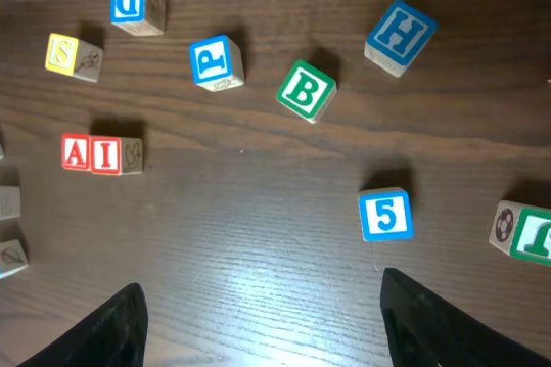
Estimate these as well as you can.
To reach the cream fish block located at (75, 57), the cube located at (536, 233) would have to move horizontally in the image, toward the left.
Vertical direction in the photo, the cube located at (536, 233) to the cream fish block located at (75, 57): up.
